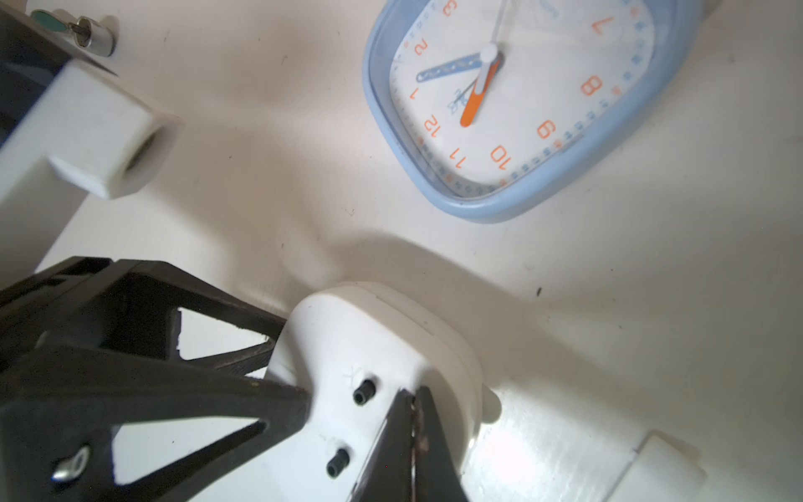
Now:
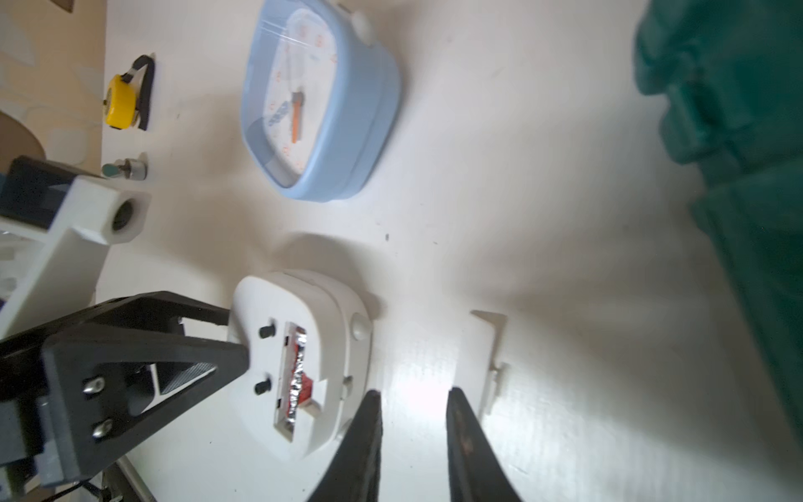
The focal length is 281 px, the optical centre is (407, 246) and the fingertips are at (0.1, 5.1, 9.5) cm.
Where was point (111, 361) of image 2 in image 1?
[110, 424]
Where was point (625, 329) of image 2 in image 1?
out of view
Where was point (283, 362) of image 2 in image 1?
[377, 437]
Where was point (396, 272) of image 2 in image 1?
[543, 341]
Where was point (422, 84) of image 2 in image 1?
[665, 106]
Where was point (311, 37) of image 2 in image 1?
out of view
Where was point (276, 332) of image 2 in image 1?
[376, 394]
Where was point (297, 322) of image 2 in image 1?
[413, 390]
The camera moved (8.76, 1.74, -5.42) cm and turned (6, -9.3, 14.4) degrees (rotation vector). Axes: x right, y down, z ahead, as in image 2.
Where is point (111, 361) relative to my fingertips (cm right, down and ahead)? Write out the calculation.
Match in image 1: (110, 424)
Lens distortion: small
Without the rotation = (110, 424) rotated by (-6, 9.3, -14.4) degrees = (225, 502)
Parallax in y = 502 - 361 = 141 px
Pixels from centre = 502 - 246 = 256 px
Depth = (focal length * move down - pixels from centre * move ahead) / parallax = (281 * 1.74 - 256 * (-5.42)) / 141 = (488.94 - (-1387.52)) / 141 = 1876.46 / 141 = 13.3 cm
Right of the camera ~ -14.1 cm
Down from the camera ~ 5.1 cm
From the fingertips = (right, down, depth) - fingertips = (-14.1, 5.1, 13.3) - (0.1, 5.1, 9.5) = (-14.2, 0.0, 3.8) cm
Between the fingers? no
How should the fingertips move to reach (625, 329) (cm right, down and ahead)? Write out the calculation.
Match in image 1: out of view, so can't triangulate
Estimated depth ~ 10.5 cm
Right of the camera ~ 8.1 cm
Down from the camera ~ 2.9 cm
From the fingertips = (right, down, depth) - fingertips = (8.1, 2.9, 10.5) - (0.1, 5.1, 9.5) = (8.0, -2.2, 1.0) cm
Between the fingers? no
